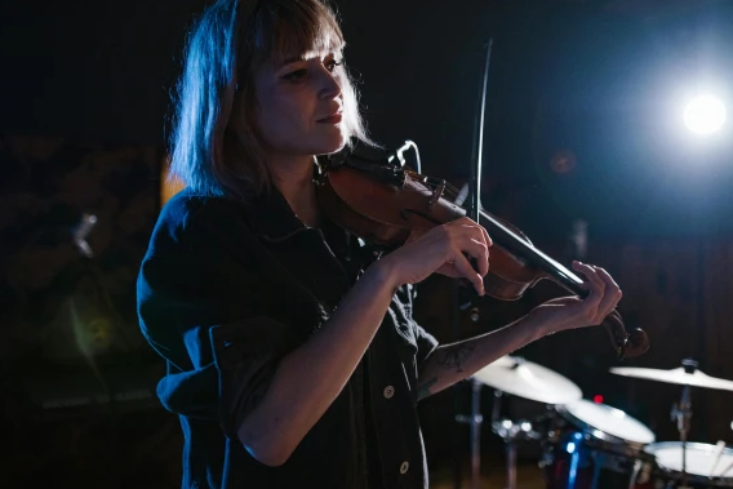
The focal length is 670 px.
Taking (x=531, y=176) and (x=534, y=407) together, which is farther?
(x=531, y=176)

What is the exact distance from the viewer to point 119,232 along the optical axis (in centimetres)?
397

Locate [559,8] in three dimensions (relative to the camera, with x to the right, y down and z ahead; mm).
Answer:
(1618, -1980, 5492)

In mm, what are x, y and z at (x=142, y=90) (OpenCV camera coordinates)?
(-1320, -908, 3983)

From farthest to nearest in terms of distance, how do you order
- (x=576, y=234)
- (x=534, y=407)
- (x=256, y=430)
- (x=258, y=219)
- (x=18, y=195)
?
1. (x=576, y=234)
2. (x=534, y=407)
3. (x=18, y=195)
4. (x=258, y=219)
5. (x=256, y=430)

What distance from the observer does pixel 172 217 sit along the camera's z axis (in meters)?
1.07

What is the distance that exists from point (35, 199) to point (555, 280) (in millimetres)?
3234

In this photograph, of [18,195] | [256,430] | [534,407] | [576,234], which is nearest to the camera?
[256,430]

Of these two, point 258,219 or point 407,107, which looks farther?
point 407,107

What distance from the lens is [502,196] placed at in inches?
210

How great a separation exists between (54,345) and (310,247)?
317 centimetres

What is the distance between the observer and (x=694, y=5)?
5372mm

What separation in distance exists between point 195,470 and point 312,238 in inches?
16.8

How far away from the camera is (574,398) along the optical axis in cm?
331

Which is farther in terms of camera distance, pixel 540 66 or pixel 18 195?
pixel 540 66

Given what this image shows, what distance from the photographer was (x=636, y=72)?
5616 mm

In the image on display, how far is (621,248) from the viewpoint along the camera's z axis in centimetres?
522

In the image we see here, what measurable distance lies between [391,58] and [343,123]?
3.69m

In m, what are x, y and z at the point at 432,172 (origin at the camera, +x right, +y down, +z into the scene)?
(0.49, -0.54, 4.92)

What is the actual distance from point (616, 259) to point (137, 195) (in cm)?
359

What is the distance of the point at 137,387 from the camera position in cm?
350

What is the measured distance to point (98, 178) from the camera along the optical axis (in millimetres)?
3915

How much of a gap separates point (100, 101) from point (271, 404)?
3453 mm
